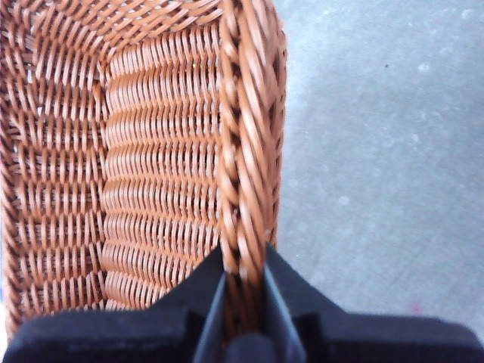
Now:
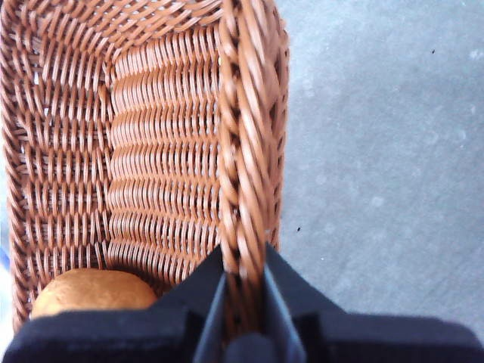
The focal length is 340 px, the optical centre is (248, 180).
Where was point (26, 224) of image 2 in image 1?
[19, 224]
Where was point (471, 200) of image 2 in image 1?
[425, 194]
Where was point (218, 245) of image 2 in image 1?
moved
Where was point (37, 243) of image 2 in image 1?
[30, 243]
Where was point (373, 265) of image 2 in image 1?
[343, 258]
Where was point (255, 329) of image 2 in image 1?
on the gripper
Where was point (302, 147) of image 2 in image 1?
hidden
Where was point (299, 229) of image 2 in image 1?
hidden
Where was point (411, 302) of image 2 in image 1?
[378, 289]
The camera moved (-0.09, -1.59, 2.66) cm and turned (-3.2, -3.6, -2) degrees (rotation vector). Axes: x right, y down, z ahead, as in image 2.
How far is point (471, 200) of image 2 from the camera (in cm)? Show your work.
In image 1: (425, 194)
Lens distortion: small
Without the rotation = (425, 194) rotated by (3.2, 3.6, 2) degrees = (453, 182)
Parallax in x = 453 - 471 = -18 px
Pixels from centre = 453 - 248 = 205 px
Depth = (focal length * move right - pixels from centre * move ahead) / parallax = (340 * (-0.09) - 205 * 2.66) / (-18) = (-30.6 - 545.3) / (-18) = -575.9 / (-18) = 32.0 cm
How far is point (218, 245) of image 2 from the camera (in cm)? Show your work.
In image 1: it moved, so can't triangulate
Estimated depth: about 12.2 cm
